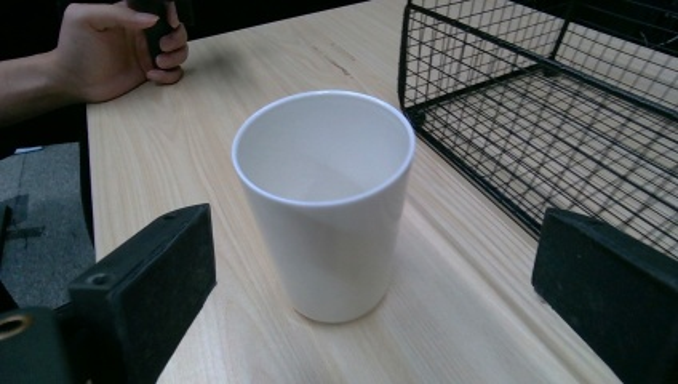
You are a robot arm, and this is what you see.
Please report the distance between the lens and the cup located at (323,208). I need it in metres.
0.114

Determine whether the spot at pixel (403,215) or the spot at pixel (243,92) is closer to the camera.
spot at pixel (403,215)

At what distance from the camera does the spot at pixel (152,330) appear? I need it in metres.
0.065

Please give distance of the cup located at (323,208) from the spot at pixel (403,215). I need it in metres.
0.140

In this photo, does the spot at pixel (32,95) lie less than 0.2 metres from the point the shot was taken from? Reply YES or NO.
NO

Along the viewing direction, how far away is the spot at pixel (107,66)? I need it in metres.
0.338

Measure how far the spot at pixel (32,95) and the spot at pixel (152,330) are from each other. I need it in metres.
0.377

